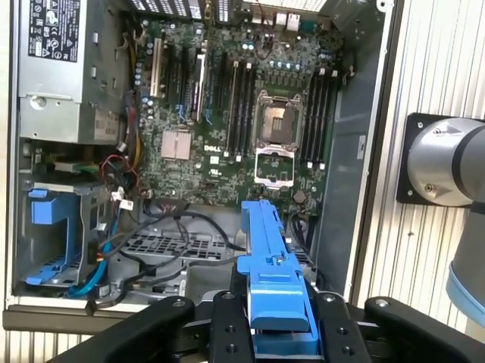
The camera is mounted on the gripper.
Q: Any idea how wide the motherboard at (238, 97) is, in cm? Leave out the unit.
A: 31.4
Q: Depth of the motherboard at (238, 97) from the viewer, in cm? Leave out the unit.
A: 48.3
